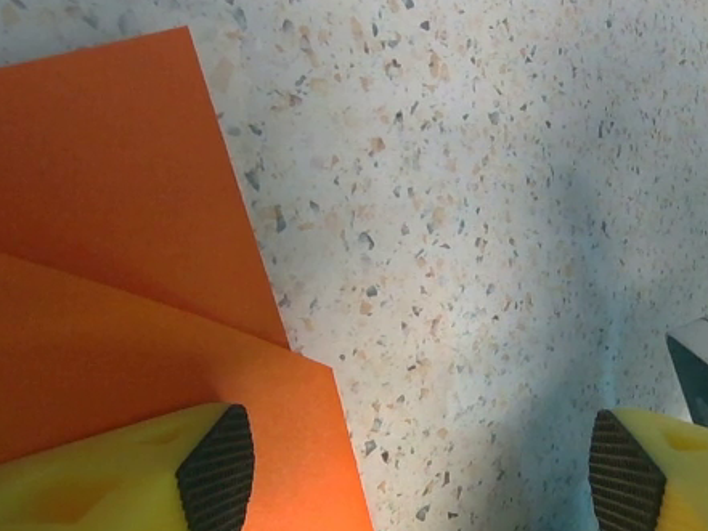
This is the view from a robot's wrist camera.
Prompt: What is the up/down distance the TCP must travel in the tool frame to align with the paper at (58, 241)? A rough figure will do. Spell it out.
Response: Thirty-four millimetres up

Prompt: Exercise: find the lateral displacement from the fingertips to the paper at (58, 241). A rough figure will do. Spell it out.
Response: Forty-five millimetres to the left

